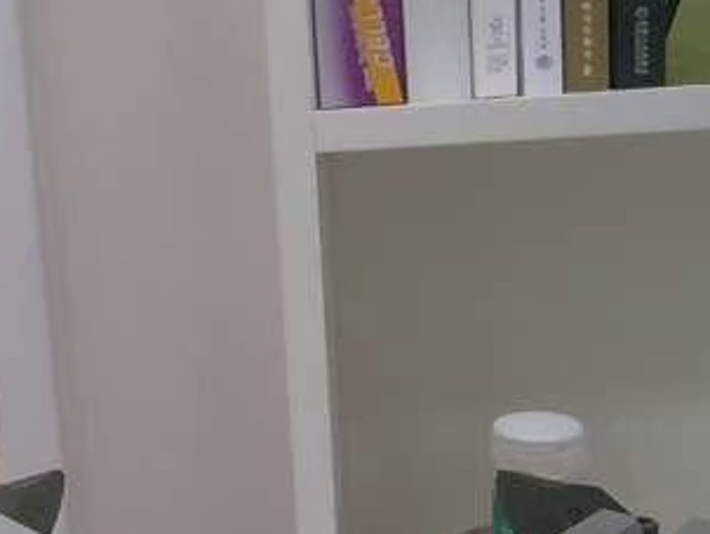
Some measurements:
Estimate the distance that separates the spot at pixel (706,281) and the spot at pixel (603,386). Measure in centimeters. Somewhere around 9.7 centimeters.
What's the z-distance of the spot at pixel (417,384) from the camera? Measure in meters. The depth is 0.655 meters.
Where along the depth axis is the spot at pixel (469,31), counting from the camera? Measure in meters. I'd estimate 0.442 meters.
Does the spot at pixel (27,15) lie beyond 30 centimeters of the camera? yes
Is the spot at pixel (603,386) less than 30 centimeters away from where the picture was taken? no
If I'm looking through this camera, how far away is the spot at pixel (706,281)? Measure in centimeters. Depth: 64.7 centimeters.
